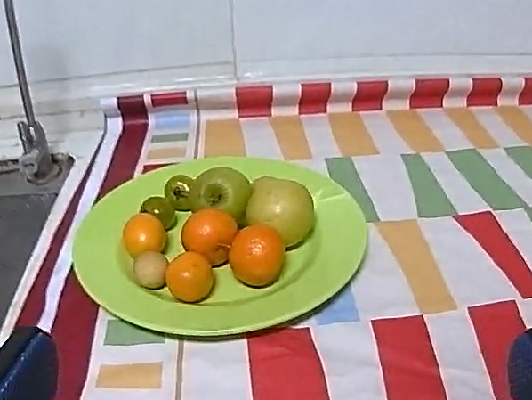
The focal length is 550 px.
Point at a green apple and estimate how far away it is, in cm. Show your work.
Pixel: (281, 202)
Edge pixels: (251, 190), (313, 227)
Span in the image = sqrt((313 - 251)^2 + (227 - 190)^2) = 72 px
True span: about 5.2 cm
Distance from the camera = focal length * true span / span in the image = 550 * 5.2 / 72 = 39.7 cm
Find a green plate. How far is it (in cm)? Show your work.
Pixel: (326, 259)
Edge pixels: (72, 255), (367, 238)
Span in the image = sqrt((367 - 72)^2 + (255 - 238)^2) = 295 px
True span: about 21.7 cm
Distance from the camera = focal length * true span / span in the image = 550 * 21.7 / 295 = 40.5 cm
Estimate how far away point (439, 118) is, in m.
0.617
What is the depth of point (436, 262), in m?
0.394
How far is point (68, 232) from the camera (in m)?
0.442
